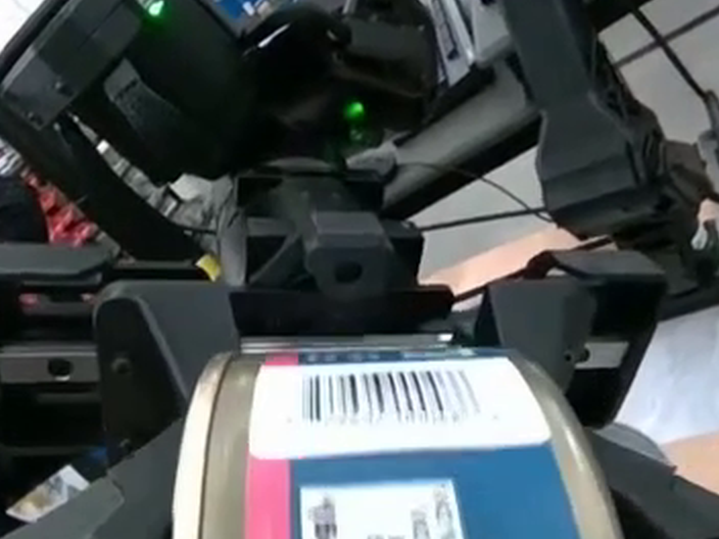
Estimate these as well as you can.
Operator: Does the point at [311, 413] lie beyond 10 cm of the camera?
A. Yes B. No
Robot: B.
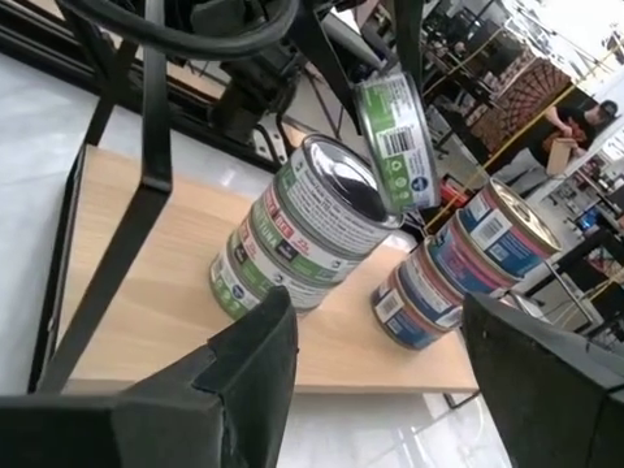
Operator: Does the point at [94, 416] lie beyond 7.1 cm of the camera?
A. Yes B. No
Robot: B.
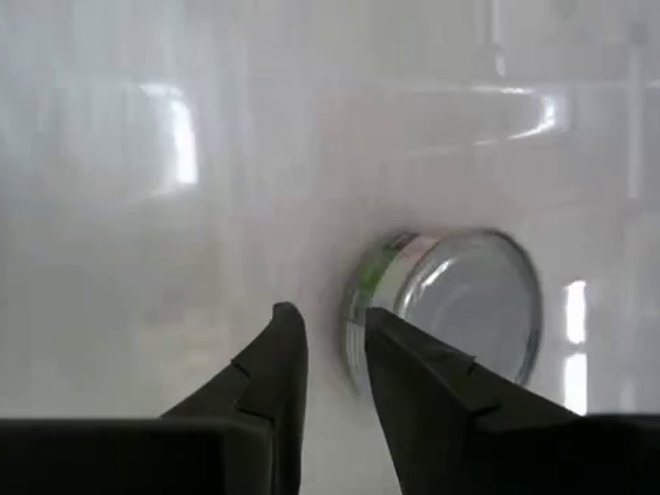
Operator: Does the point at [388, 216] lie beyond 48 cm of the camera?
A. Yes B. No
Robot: B.
